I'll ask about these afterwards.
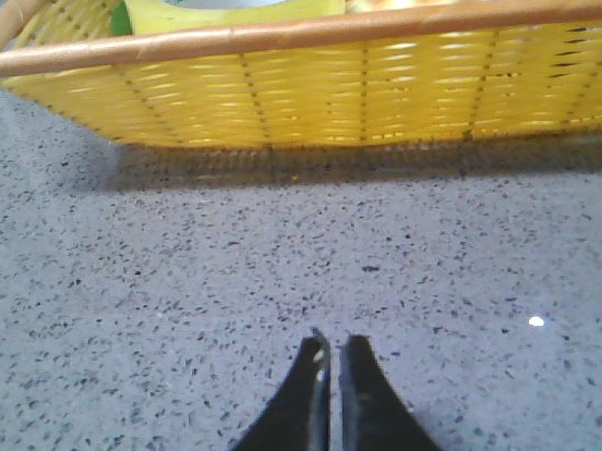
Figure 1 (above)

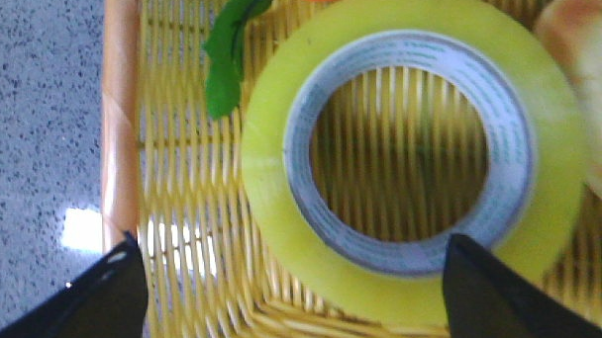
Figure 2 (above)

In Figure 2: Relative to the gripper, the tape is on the right.
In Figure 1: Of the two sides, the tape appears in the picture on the left.
